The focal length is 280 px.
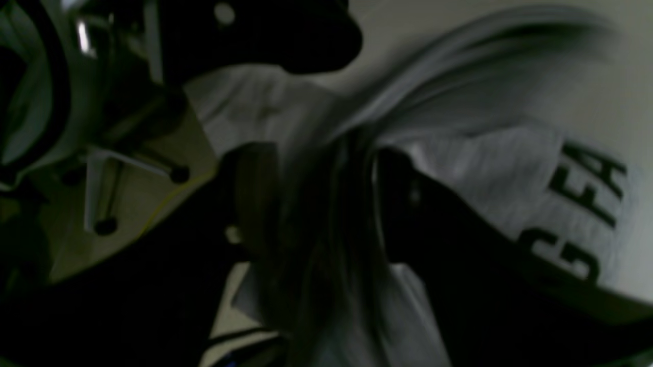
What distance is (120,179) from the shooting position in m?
1.22

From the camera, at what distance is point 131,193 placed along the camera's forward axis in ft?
3.96

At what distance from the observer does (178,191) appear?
1184 mm

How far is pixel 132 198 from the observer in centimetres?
120.4

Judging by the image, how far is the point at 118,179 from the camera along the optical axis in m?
1.22

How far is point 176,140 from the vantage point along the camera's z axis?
3.798 ft

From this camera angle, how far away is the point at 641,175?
0.18m

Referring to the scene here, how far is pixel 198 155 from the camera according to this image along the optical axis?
3.798ft
